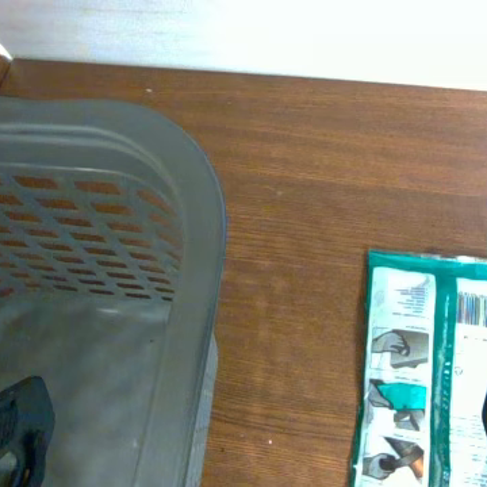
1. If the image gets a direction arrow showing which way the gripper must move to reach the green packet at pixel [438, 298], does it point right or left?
right
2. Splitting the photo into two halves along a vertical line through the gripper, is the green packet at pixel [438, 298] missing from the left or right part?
left
